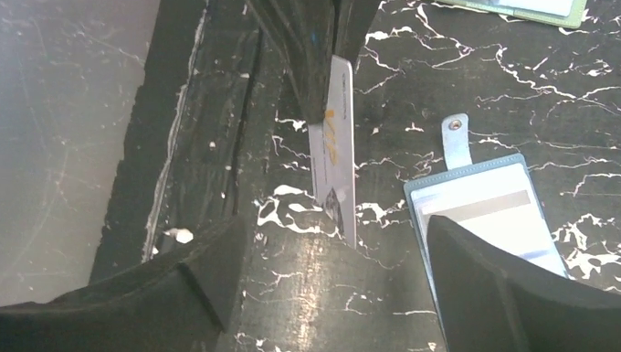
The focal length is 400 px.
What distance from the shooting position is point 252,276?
1.168 ft

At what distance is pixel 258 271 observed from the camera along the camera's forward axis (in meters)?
0.356

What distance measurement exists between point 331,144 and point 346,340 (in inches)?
8.27

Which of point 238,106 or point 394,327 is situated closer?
point 394,327

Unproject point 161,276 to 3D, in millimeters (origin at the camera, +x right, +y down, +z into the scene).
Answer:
(-34, 23, 93)

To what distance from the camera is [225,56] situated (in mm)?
416

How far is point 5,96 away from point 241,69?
27.7 centimetres

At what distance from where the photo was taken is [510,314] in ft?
0.232

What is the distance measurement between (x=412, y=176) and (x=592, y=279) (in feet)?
0.533

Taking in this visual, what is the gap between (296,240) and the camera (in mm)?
354

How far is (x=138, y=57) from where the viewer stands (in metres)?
0.438

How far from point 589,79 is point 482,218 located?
0.160 metres

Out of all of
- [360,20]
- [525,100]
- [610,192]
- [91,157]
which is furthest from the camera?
[91,157]

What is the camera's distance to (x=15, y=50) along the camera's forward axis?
479mm

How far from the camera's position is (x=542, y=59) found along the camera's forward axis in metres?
0.339

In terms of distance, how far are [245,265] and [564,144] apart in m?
0.297

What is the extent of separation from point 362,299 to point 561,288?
0.891 feet

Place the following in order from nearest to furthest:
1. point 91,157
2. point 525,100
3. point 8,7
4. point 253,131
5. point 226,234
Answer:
point 226,234 → point 525,100 → point 253,131 → point 91,157 → point 8,7

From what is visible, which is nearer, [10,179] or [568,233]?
[568,233]

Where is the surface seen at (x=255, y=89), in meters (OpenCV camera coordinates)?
(-0.054, -0.087, 0.401)

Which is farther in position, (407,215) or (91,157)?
(91,157)

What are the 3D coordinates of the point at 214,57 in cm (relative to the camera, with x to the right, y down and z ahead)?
(-9.9, -12.3, 41.8)

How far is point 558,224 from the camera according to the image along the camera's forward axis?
12.09 inches
